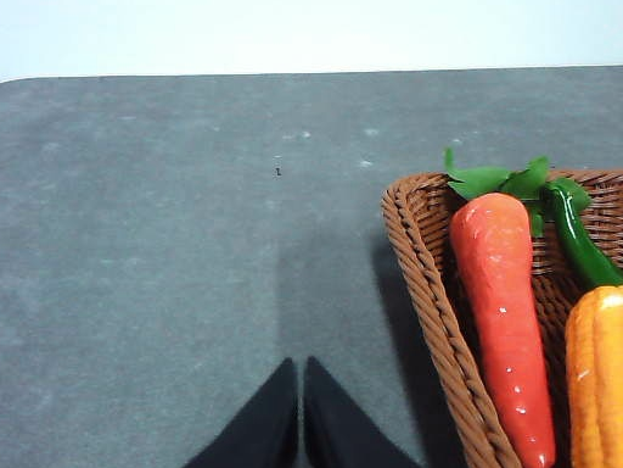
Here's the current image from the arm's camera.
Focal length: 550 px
Q: distance from camera to pixel (601, 9)? Round it.
A: From the lens, pixel (601, 9) is about 71 centimeters away.
Q: Is it the case that the green pepper near (578, 245) is closer to the camera than pixel (425, 26)? True or false?
A: True
Q: i need the depth for pixel (127, 10)
Round it.
A: The camera sees pixel (127, 10) at a depth of 66 centimeters.
Q: how much farther is the carrot near (501, 313) compared to the basket wall near (438, 350)
Round it.
A: From the camera, the carrot near (501, 313) is more distant than the basket wall near (438, 350) by 4 centimeters.
Q: Checking: how far is pixel (449, 463) from my camera right now? Round it.
A: Pixel (449, 463) is at a depth of 24 centimeters.
Q: Is pixel (67, 439) nearer than 43 centimeters to the camera or not? True or false?
A: True
